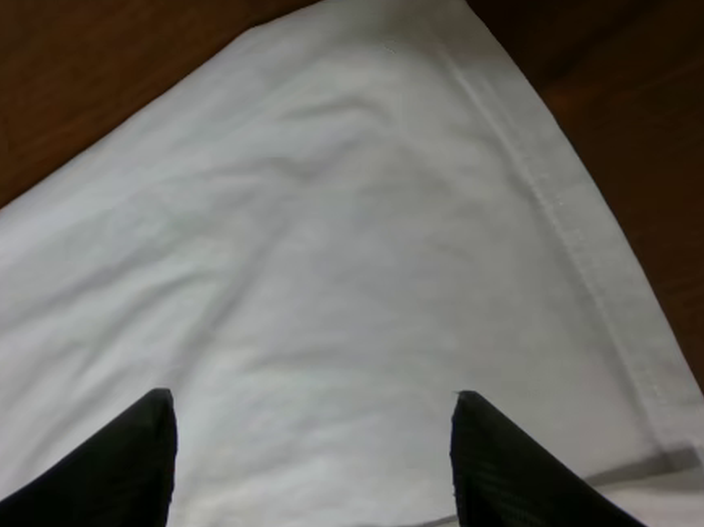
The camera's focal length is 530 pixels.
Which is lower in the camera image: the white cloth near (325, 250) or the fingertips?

The fingertips.

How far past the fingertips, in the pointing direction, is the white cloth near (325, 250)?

12.7 cm.

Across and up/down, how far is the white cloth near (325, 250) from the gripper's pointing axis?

Right 0.4 cm; down 2.5 cm.

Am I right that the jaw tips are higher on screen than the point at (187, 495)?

Yes.

